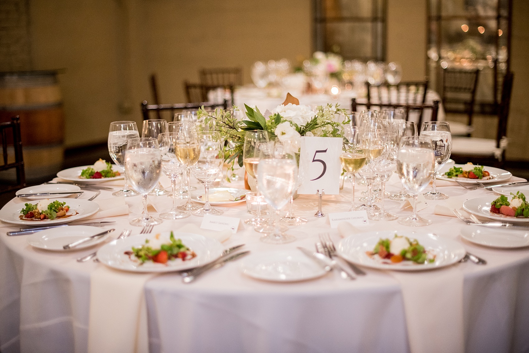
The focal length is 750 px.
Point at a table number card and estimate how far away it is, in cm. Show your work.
Location: (320, 164)
Opposite edges: (320, 189), (321, 137)
Size in the image = √((321 − 320)² + (189 − 137)²) = 52 px
Actual size ≈ 12.3 cm
Distance = focal length × actual size / size in the image = 750 × 12.3 / 52 = 177.4 cm
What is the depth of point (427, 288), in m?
1.373
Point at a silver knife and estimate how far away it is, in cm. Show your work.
Location: (49, 227)
Opposite edges: (6, 233), (114, 222)
Size in the image = √((114 − 6)² + (233 − 222)²) = 109 px
Actual size ≈ 23.7 cm
Distance = focal length × actual size / size in the image = 750 × 23.7 / 109 = 163.1 cm
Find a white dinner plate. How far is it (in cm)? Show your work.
Location: (426, 240)
Opposite edges: (337, 248), (465, 253)
Size in the image = √((465 − 337)² + (253 − 248)²) = 128 px
Actual size ≈ 25.0 cm
Distance = focal length × actual size / size in the image = 750 × 25.0 / 128 = 146.5 cm
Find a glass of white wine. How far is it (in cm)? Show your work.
Location: (253, 164)
Opposite edges: (253, 131), (255, 225)
Size in the image = √((255 − 253)² + (225 − 131)²) = 94 px
Actual size ≈ 20.9 cm
Distance = focal length × actual size / size in the image = 750 × 20.9 / 94 = 166.8 cm
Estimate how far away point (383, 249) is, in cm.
143.2
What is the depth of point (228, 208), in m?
1.816
